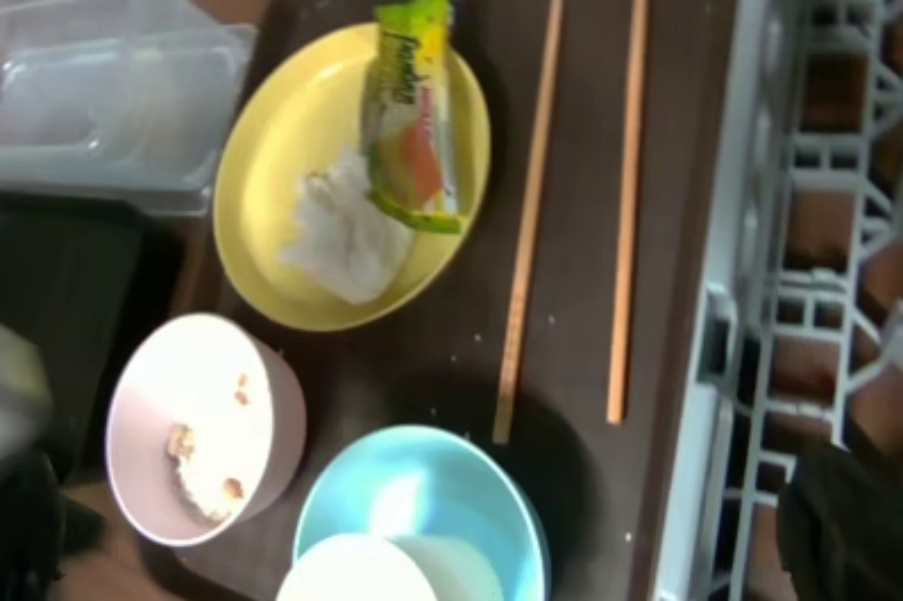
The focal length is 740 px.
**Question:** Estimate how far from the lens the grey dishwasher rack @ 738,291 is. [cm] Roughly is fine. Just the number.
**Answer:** 24

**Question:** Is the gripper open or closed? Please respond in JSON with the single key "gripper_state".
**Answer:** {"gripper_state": "open"}

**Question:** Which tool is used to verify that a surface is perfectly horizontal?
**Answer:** A spirit level

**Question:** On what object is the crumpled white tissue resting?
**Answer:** On the yellow plate

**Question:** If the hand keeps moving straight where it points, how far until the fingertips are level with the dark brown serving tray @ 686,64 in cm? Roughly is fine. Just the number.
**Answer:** 28

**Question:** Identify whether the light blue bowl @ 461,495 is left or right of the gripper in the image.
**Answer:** right

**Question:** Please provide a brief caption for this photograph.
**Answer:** Used tableware and chopsticks beside a plastic rack

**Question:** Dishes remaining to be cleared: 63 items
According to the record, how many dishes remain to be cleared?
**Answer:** There are 63 items remaining to be cleared.

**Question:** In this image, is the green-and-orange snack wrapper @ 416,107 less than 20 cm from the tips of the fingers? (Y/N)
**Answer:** N

